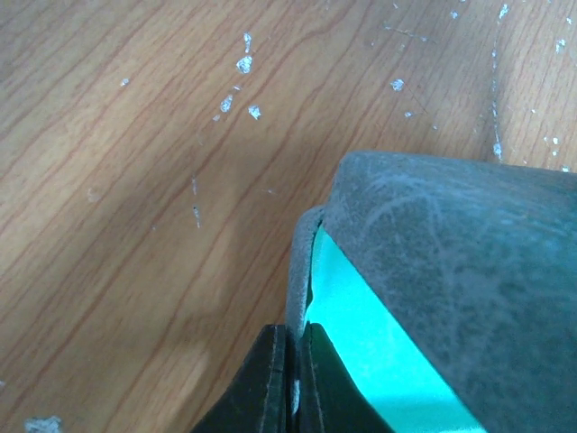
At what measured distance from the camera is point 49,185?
0.090 m

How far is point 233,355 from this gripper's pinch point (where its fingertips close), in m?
0.016

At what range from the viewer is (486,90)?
0.151 meters

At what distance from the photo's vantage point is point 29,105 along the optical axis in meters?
0.091

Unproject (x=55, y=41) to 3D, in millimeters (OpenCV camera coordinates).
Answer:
(-64, -49, 96)

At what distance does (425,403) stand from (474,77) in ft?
0.431

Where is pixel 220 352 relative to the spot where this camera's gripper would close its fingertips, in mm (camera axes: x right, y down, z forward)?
(-19, 2, 1)

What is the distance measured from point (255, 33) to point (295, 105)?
2.8 centimetres

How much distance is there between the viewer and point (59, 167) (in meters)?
0.091

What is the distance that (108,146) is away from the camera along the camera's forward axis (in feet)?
0.316

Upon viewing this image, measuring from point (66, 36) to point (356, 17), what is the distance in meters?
0.099

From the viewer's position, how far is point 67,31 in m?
0.098

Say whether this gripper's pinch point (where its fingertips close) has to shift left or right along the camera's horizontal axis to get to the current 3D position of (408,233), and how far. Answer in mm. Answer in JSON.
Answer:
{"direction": "right", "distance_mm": 19}

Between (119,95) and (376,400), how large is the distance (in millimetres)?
120

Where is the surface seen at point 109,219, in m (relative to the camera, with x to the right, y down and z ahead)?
(-0.047, 0.001, 0.093)

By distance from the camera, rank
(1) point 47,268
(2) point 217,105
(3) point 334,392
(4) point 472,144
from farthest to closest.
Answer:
(4) point 472,144 → (2) point 217,105 → (1) point 47,268 → (3) point 334,392

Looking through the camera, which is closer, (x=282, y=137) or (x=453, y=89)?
(x=282, y=137)

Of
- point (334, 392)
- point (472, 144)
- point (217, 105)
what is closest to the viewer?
point (334, 392)

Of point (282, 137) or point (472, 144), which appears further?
point (472, 144)

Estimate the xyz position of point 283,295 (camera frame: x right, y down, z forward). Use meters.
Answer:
(-0.001, 0.023, 0.105)

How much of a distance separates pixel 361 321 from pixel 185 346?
0.053m

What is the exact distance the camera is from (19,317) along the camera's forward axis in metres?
0.083

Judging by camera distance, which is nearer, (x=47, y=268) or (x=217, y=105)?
(x=47, y=268)

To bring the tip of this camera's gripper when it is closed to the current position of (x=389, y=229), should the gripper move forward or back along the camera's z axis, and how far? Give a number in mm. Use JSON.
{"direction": "back", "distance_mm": 32}

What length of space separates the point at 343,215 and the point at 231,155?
45 millimetres

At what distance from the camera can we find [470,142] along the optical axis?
0.466 feet

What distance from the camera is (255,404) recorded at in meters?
0.056
